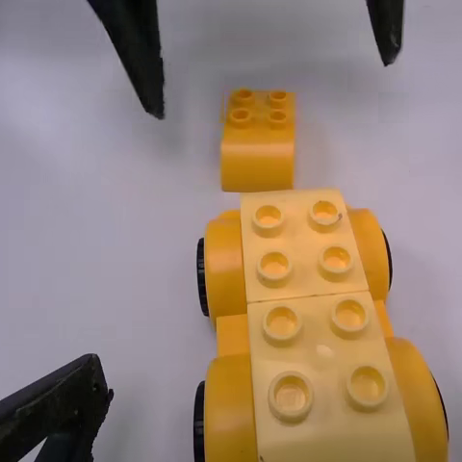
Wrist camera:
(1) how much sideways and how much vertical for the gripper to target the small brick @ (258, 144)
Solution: 13 millimetres left / 38 millimetres up.
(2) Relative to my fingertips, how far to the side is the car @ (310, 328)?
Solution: 5 millimetres right.
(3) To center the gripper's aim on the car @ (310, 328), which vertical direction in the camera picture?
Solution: Up.
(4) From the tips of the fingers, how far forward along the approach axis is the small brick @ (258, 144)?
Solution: 89 millimetres.
